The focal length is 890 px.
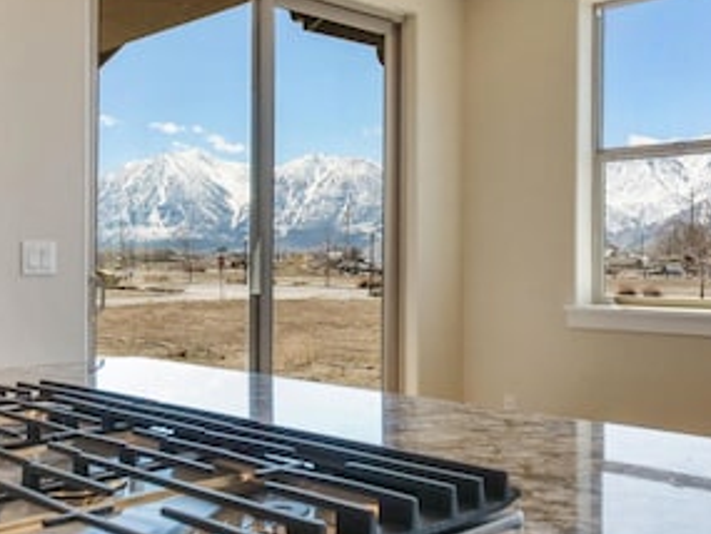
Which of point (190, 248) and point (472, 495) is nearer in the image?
point (472, 495)

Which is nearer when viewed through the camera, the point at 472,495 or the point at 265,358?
the point at 472,495

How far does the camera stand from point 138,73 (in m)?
3.29

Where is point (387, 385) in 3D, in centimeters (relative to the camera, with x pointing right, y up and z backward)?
(16, -57, -427)

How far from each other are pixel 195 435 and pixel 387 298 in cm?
324

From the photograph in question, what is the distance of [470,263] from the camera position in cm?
440

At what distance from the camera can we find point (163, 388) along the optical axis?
5.08 feet

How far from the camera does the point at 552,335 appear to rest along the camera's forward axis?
4.05 metres

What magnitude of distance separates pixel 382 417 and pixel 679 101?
116 inches

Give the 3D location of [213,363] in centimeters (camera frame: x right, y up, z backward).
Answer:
(-56, -38, -353)

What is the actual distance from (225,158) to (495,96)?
145cm

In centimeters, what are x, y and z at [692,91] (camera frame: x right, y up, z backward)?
(144, 75, -371)

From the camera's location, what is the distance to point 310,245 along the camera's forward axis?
3906 mm

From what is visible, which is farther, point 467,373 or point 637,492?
point 467,373

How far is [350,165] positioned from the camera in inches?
161

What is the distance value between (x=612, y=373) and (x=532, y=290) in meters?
0.55

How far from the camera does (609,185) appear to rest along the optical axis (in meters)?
4.00

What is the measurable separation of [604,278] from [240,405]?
2.98 m

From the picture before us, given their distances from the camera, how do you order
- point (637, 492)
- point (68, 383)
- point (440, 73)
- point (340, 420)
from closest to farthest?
point (637, 492) → point (340, 420) → point (68, 383) → point (440, 73)

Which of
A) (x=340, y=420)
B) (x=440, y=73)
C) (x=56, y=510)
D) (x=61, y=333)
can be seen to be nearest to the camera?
(x=56, y=510)

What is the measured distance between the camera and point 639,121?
3.88 m

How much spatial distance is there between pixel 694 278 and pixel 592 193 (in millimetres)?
610

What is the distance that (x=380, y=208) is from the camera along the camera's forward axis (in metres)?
4.24
